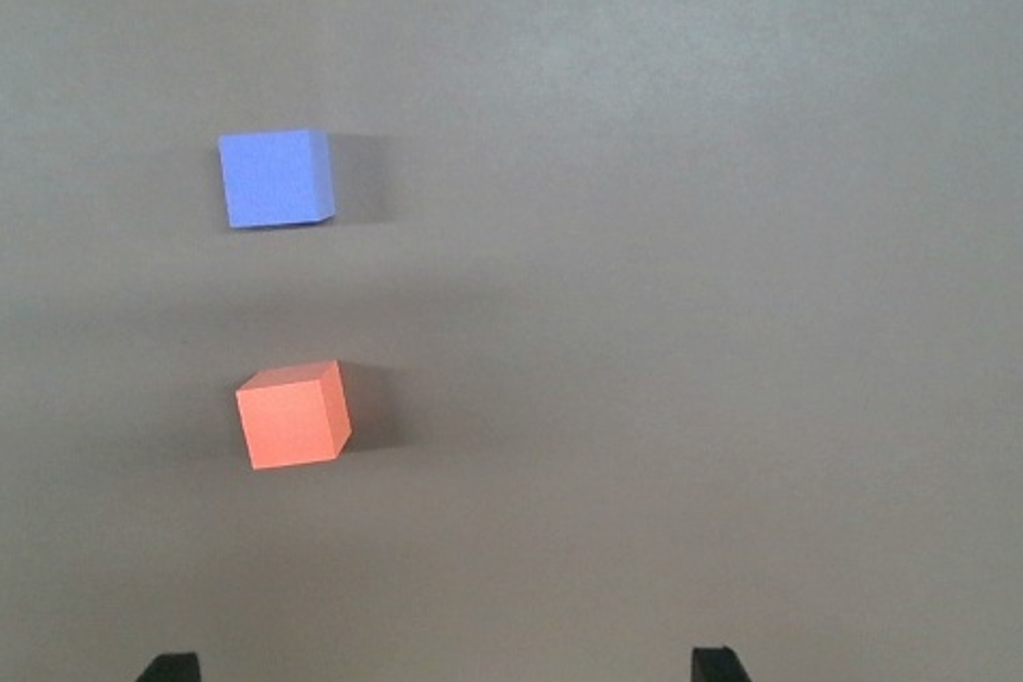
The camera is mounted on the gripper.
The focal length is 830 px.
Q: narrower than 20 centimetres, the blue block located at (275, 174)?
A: yes
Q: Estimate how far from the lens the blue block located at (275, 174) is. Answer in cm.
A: 54.4 centimetres
